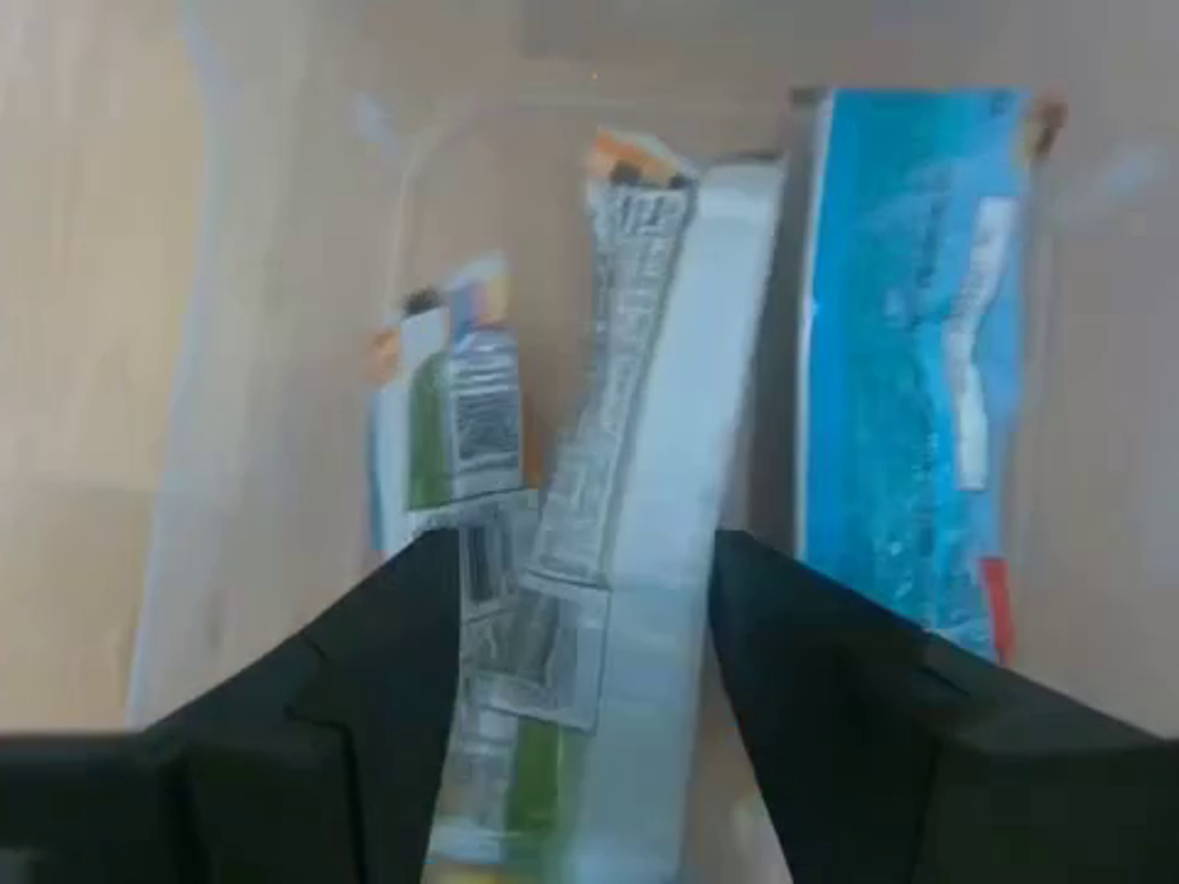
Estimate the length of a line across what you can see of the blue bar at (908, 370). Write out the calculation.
True span ≈ 3.5 cm
Endpoints: (798, 368), (1019, 373)
Apparent span = √((1019 − 798)² + (373 − 368)²) = 221 px
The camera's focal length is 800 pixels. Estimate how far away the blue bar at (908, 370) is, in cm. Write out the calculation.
Depth = focal length × true span ÷ apparent span = 800 × 3.5 ÷ 221 = 12.7 cm
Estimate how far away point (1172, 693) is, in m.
0.13
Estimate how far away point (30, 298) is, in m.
0.17
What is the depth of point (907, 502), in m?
0.12
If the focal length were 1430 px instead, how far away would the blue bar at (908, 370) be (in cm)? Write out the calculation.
Depth = focal length × true span ÷ apparent span = 1430 × 3.5 ÷ 221 = 22.6 cm
